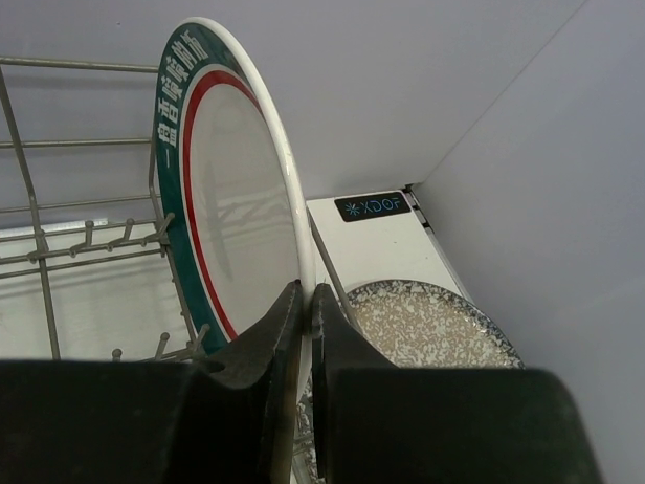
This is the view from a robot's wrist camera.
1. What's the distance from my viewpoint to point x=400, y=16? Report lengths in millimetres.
I'd estimate 317 mm.
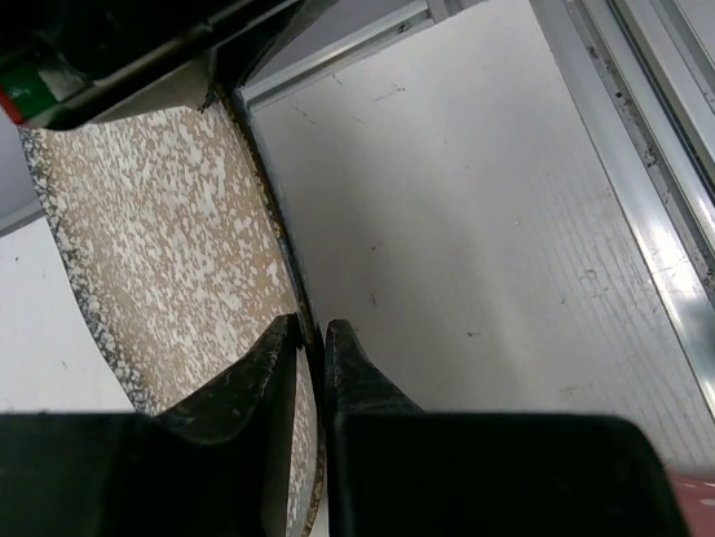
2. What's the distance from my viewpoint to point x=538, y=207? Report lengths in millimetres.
I'd estimate 260 mm.
